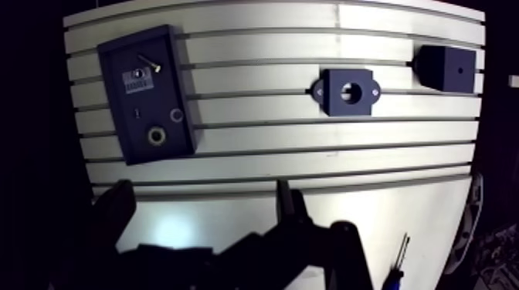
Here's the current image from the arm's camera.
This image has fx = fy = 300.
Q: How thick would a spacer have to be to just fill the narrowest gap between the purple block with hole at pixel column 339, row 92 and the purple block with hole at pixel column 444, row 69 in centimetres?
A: 7.5cm
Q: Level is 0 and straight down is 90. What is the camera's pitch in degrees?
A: 73 degrees
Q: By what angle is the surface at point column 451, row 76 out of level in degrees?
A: 0 degrees
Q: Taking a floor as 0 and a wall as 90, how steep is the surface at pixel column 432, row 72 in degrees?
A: 85 degrees
